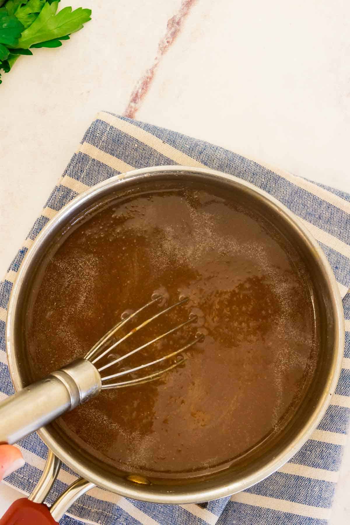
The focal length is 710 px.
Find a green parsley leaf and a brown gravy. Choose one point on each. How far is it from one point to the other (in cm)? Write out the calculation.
Green parsley leaf: at (51, 42), depth ≈ 49.2 cm
Brown gravy: at (227, 313), depth ≈ 41.9 cm
Difference across the image ≈ 21.7 cm
Depth difference = 49.2 − 41.9 = 7.3 cm
Straight-line distance = √(difference across the image² + depth difference²) = √(21.7² + 7.3²) = 22.9 cm
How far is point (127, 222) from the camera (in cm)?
42.9
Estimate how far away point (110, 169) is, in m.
0.46
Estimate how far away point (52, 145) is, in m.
0.50
